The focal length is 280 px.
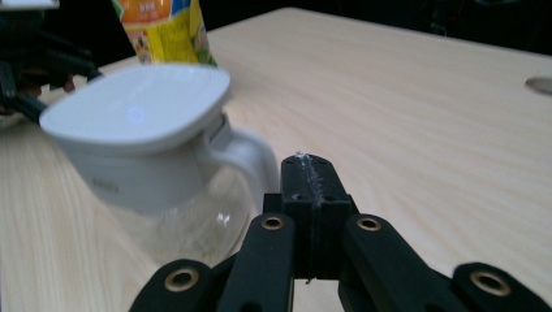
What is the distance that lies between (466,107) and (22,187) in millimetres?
460

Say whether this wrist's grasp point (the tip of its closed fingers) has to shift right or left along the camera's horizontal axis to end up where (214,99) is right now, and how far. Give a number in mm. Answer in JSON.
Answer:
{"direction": "left", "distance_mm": 37}

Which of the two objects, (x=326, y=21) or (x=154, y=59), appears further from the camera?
(x=326, y=21)

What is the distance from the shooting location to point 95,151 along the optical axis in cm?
11.8

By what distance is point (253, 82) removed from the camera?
15.69 inches

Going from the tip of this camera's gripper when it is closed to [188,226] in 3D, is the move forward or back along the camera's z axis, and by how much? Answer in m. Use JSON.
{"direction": "forward", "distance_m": 0.051}

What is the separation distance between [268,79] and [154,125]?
0.299 m

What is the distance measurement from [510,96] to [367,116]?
0.528ft

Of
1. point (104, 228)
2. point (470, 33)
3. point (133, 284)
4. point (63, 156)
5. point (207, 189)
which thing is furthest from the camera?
point (470, 33)

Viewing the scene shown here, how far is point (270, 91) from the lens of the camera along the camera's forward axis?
37.2cm

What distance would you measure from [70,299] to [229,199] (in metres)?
0.123

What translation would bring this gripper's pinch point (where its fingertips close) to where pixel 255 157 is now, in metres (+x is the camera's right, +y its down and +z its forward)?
(-0.019, -0.005, 0.029)

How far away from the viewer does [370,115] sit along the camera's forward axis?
12.18 inches

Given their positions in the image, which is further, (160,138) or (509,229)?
(509,229)

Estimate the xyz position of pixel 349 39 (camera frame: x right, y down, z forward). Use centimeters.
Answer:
(12.7, -20.0, 48.5)

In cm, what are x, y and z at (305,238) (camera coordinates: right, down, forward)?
(0.8, 2.3, 7.9)

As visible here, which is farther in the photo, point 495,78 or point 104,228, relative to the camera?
point 495,78

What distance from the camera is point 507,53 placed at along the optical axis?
0.387m

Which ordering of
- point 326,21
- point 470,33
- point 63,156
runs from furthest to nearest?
point 470,33
point 326,21
point 63,156

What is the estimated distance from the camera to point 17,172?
293 mm

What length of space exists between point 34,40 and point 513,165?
0.477 m

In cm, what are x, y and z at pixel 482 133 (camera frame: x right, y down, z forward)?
(19.7, -2.1, 26.7)

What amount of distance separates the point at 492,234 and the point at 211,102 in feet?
0.657

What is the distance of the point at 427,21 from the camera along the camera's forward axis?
4.833 ft

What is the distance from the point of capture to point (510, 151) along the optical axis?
0.805 ft

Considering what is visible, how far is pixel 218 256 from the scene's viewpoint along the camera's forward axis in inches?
7.45

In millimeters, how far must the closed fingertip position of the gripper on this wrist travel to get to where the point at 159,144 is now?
56
